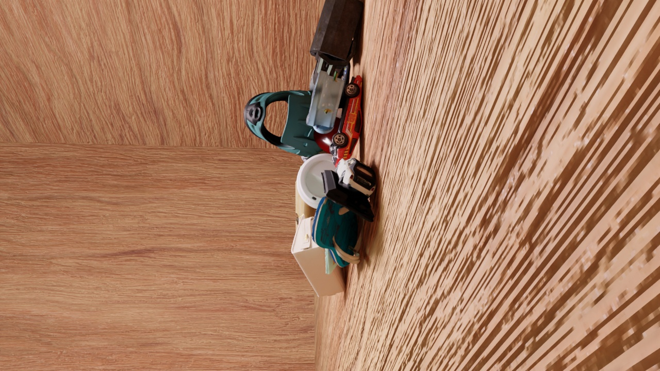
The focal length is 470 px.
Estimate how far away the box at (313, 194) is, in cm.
137.2
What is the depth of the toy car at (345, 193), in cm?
82.9
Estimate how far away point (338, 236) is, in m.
0.85
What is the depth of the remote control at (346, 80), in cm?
126.2
